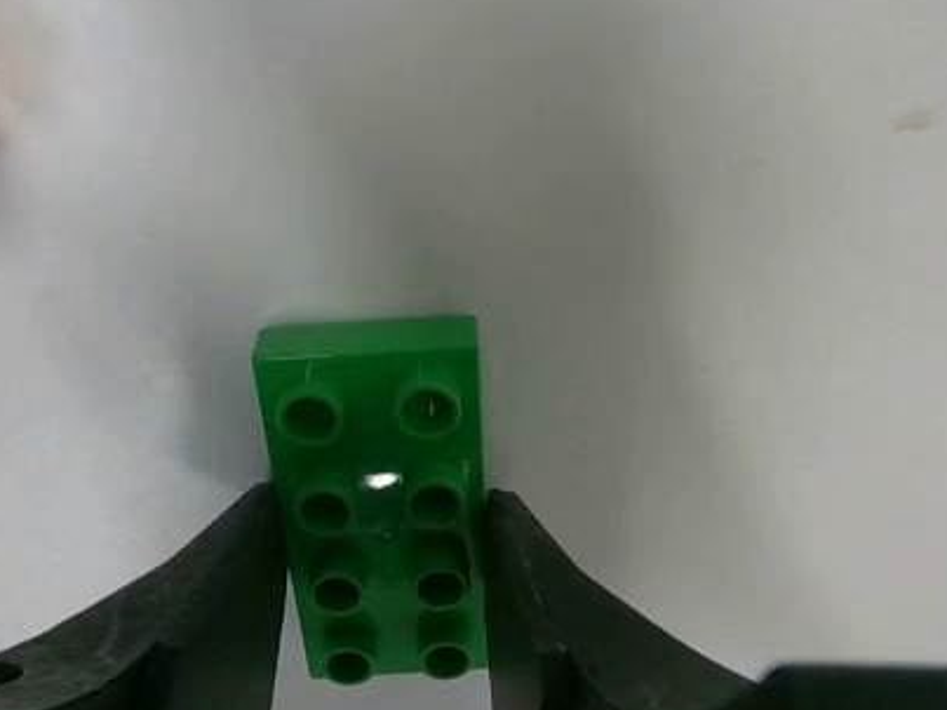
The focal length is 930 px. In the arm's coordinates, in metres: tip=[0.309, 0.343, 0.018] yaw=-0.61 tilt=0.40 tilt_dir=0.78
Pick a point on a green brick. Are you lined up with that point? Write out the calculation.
Green brick: pixel (370, 407)
Going straight down, the gripper lands at: (384, 509)
Gap right in the image ≈ -0.002 m
Gap up in the image ≈ 0.024 m
Image right, in the arm's axes = (cos(yaw), sin(yaw)) = (cos(-0.61), sin(-0.61)) = (0.820, -0.573)
Image up, in the arm's axes = (-sin(yaw), cos(yaw)) = (0.573, 0.820)
Move = gap right × image right + gap up × image up = -0.002 × (0.820, -0.573) + 0.024 × (0.573, 0.820) = (0.012, 0.021) m
New position = tip + move = (0.309, 0.343) + (0.012, 0.021) = (0.321, 0.364) m
Length of the move = √(0.012² + 0.021²) = 0.024 m
Lined up (within 0.02 m)? 0.024 ≥ 0.02, so no
